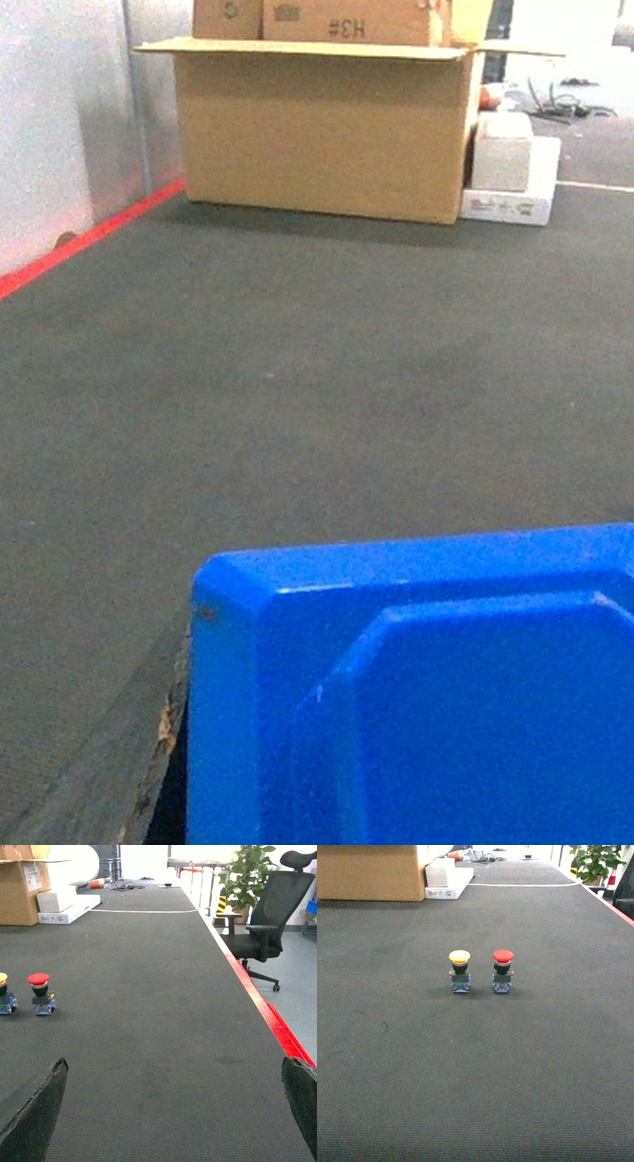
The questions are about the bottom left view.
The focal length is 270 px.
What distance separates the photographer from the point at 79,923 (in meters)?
1.167

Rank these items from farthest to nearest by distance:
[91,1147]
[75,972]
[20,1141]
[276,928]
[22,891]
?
[276,928]
[22,891]
[75,972]
[91,1147]
[20,1141]

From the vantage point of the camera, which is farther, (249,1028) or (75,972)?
(75,972)

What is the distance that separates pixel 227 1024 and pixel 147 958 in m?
0.394

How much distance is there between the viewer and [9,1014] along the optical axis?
51.2 centimetres

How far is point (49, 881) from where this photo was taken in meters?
1.218

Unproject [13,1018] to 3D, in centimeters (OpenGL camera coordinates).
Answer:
(-27.8, -2.9, -50.1)

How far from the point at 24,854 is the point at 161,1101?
1.249 meters

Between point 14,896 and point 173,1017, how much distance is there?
91.8cm

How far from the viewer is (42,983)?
0.483m

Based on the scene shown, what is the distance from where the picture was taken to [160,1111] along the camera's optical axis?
0.333 meters

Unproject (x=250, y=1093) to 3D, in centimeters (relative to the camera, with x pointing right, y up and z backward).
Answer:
(12.6, -12.3, -36.5)

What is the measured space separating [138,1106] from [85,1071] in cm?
10.0

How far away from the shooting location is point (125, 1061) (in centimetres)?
40.8

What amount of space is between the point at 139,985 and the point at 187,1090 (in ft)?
1.125

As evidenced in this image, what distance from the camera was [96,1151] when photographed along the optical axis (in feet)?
0.938

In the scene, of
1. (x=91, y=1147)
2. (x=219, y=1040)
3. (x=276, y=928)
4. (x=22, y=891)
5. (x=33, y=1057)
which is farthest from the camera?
(x=276, y=928)

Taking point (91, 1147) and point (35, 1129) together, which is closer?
point (35, 1129)

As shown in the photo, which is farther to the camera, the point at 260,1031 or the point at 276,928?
the point at 276,928

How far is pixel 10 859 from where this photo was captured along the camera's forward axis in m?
1.025

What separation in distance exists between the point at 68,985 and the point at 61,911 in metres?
0.658

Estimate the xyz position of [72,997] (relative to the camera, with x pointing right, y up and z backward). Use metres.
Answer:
(-0.190, 0.012, -0.582)

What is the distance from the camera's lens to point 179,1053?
432mm
